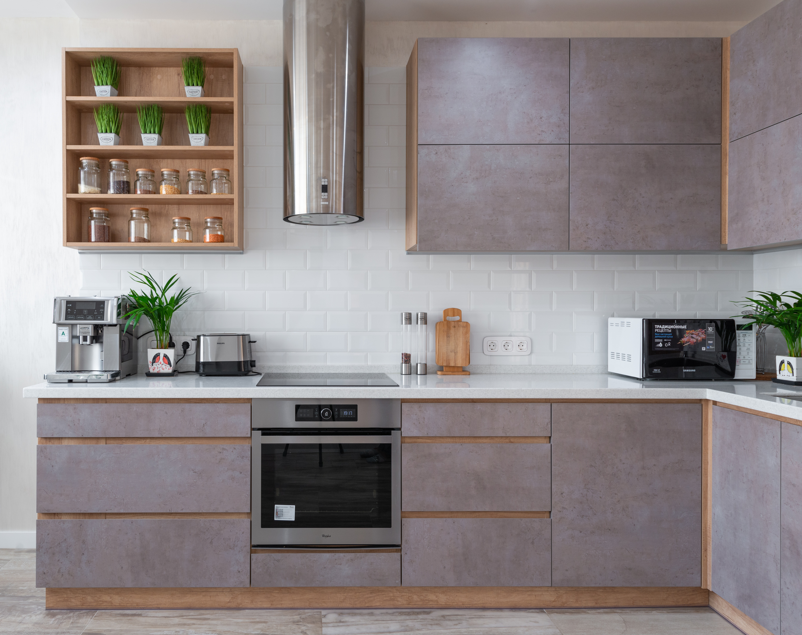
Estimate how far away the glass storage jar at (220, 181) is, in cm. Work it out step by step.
Edges: (220, 168), (220, 193)
Physical size: about 11.9 cm
Size in pixels = 193 - 168 = 25 px
Focal length: about 570 px
Depth = focal length * physical size / size in pixels = 570 * 11.9 / 25 = 271.3 cm
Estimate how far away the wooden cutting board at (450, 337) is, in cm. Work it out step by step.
Edges: (452, 308), (453, 375)
Physical size: about 32.4 cm
Size in pixels = sqrt((453 - 452)^2 + (375 - 308)^2) = 67 px
Depth = focal length * physical size / size in pixels = 570 * 32.4 / 67 = 275.6 cm
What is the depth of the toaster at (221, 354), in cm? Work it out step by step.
Edges: (195, 361), (254, 362)
Physical size: about 26.5 cm
Size in pixels = sqrt((254 - 195)^2 + (362 - 361)^2) = 59 px
Depth = focal length * physical size / size in pixels = 570 * 26.5 / 59 = 256.0 cm
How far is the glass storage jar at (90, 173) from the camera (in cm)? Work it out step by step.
Edges: (89, 156), (89, 193)
Physical size: about 16.9 cm
Size in pixels = 193 - 156 = 37 px
Depth = focal length * physical size / size in pixels = 570 * 16.9 / 37 = 260.4 cm
